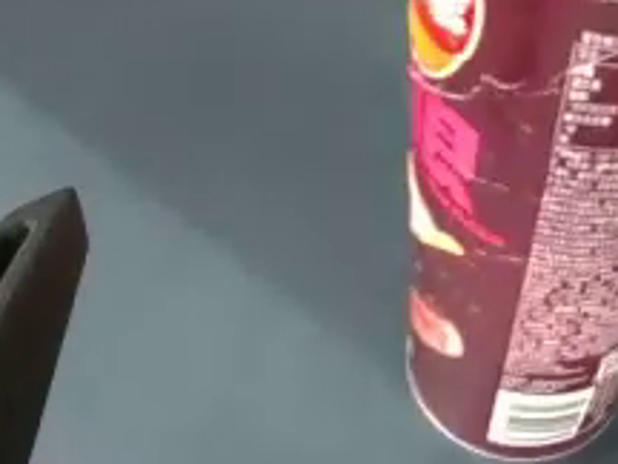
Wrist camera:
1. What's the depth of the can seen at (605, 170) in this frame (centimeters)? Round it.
It's roughly 15 centimeters from the lens.
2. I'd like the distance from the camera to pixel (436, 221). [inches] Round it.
Close to 7 inches.
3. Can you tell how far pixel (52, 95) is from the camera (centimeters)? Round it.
That's 36 centimeters.
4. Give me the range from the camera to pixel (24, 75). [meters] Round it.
It's roughly 0.37 meters from the lens.
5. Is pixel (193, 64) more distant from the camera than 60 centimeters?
No.
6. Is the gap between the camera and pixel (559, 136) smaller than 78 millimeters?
No.
